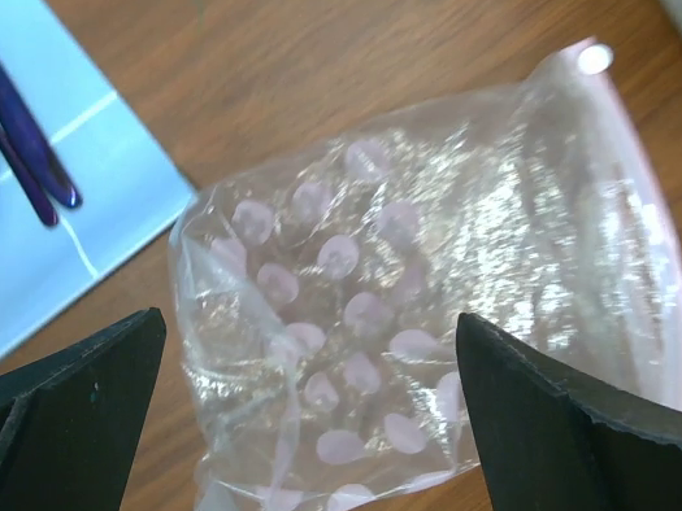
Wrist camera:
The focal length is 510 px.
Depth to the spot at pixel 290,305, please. 31.8 cm.
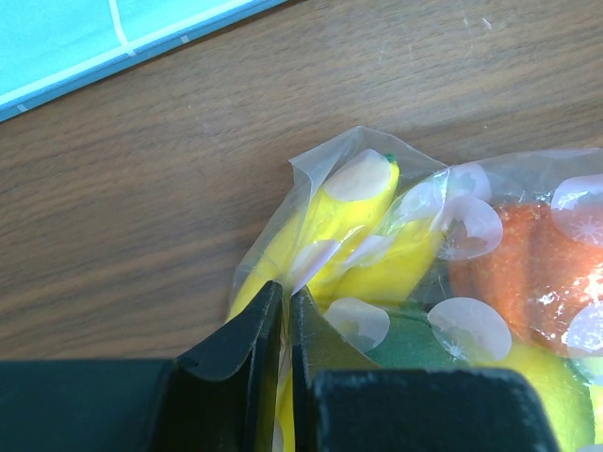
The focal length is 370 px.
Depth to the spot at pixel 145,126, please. 17.4 cm.
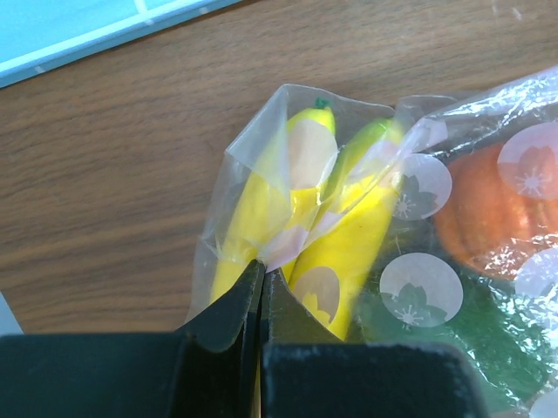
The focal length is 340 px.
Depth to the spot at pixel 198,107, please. 16.4 cm.
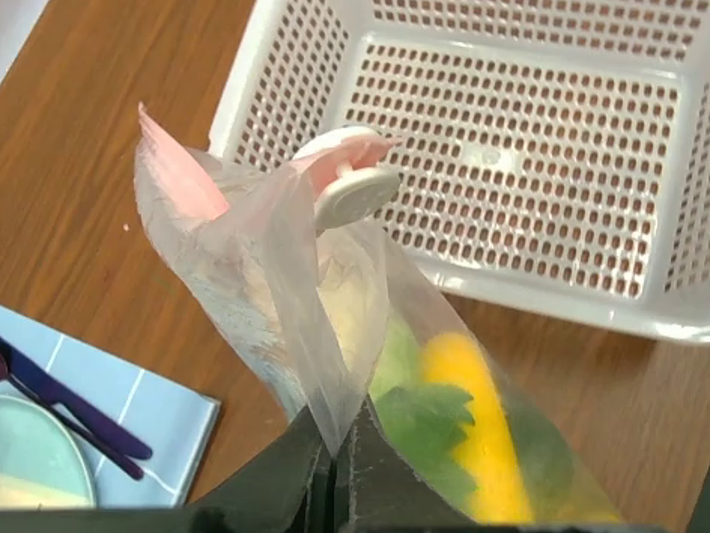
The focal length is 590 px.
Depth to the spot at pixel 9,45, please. 60.2 cm.
